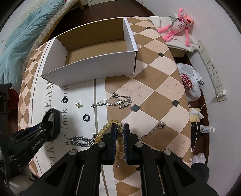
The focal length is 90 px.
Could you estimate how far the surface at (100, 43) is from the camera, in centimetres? The camera is 21.0 cm from the surface at (100, 43).
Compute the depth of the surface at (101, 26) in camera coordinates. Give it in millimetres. That's 160 mm.
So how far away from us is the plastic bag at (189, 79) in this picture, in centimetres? About 43.0 cm.
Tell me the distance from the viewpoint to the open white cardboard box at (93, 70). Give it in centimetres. The camera is 15.5 cm from the open white cardboard box at (93, 70).
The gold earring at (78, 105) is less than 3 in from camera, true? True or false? false
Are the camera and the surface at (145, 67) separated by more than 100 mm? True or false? true
